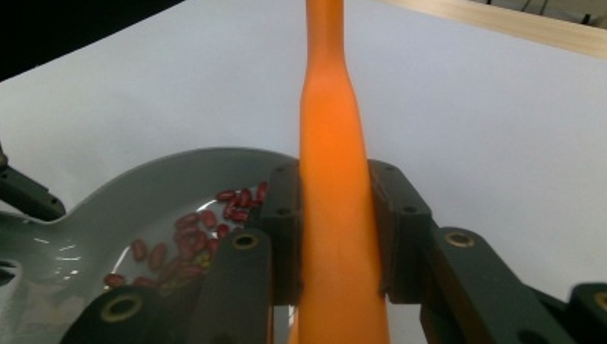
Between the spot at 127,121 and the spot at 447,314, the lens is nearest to the spot at 447,314.
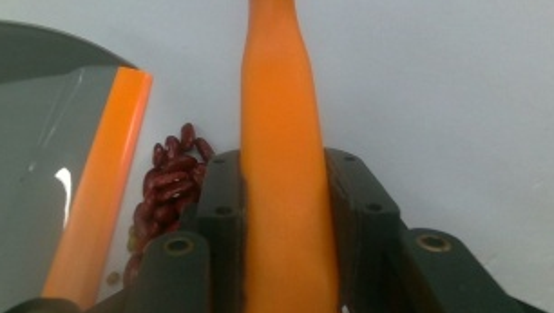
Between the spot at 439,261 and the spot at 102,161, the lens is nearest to the spot at 439,261.
